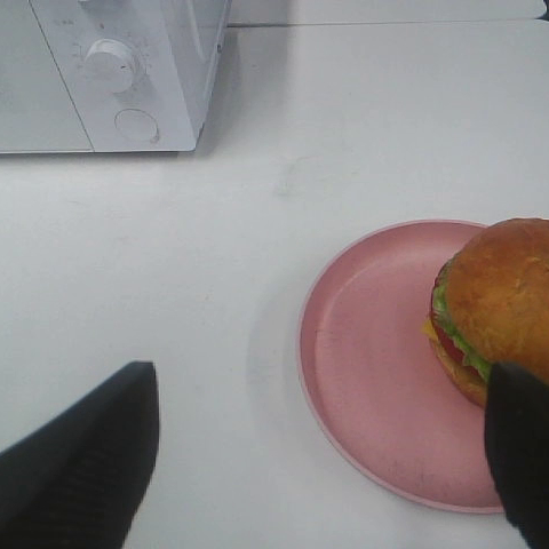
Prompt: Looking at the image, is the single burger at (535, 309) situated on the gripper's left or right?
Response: Right

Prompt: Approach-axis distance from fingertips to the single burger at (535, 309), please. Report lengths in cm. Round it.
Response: 16 cm

